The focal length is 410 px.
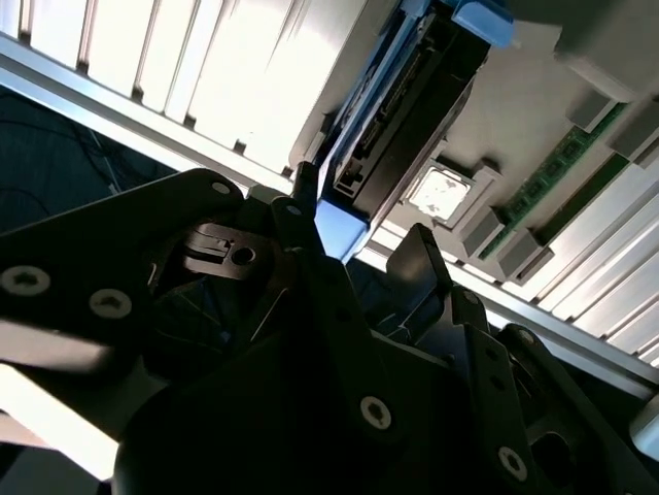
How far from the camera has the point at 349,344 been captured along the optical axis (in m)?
0.07

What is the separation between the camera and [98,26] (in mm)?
265

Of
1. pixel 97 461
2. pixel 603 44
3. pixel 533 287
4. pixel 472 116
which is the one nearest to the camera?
pixel 97 461

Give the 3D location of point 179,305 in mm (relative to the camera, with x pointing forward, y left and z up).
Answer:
(1470, 536, -218)

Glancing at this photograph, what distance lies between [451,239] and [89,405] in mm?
290

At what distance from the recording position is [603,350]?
1.233ft

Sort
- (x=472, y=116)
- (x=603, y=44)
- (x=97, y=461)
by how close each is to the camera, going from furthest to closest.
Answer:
(x=472, y=116) → (x=603, y=44) → (x=97, y=461)

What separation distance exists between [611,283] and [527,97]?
0.599ft

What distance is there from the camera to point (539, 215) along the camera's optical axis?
0.30 meters

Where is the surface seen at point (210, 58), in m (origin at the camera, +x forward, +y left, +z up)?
(0.270, 0.078, 0.125)

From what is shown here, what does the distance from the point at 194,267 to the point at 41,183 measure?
146.3cm

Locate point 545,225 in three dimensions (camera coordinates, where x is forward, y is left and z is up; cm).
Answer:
(30.4, -16.3, 1.5)

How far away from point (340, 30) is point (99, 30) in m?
0.16

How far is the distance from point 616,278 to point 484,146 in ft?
0.56

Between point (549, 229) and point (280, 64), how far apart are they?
226mm

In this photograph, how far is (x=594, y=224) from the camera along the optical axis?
1.015 ft

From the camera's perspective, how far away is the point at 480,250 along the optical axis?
295mm

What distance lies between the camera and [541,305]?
1.161 feet

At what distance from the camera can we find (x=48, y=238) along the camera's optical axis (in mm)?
70

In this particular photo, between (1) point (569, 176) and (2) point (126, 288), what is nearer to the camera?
(2) point (126, 288)

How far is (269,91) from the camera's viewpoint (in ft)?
0.91

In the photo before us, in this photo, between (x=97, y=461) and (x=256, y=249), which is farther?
(x=256, y=249)

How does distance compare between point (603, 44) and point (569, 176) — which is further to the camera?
point (569, 176)
